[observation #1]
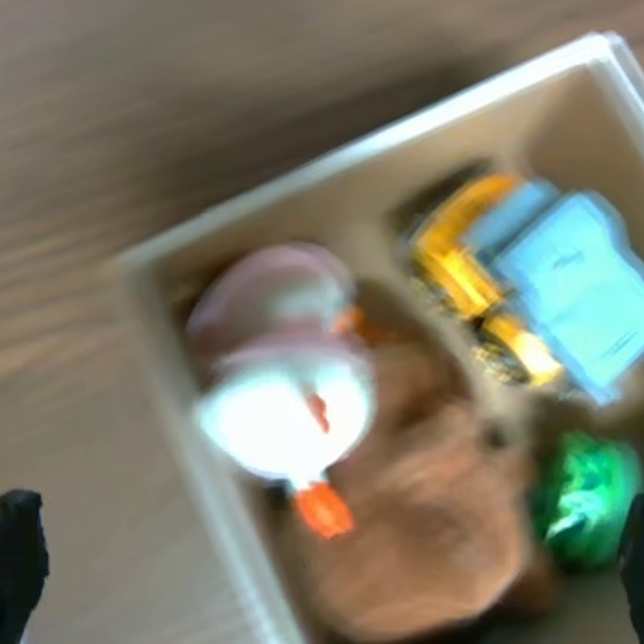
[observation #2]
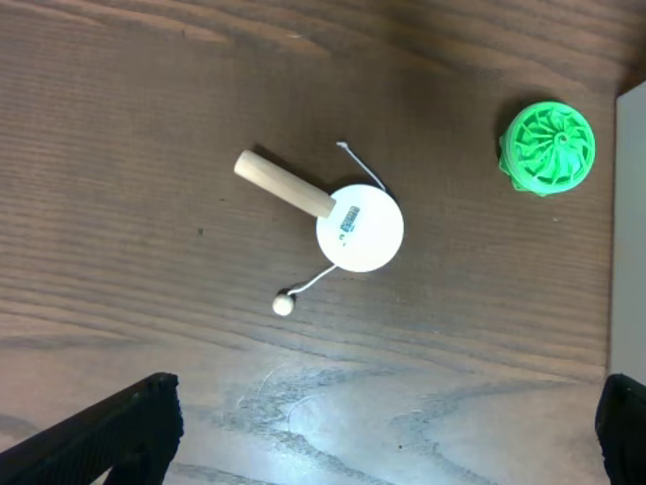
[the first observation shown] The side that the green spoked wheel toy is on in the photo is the right.
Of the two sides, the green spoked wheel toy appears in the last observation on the right.
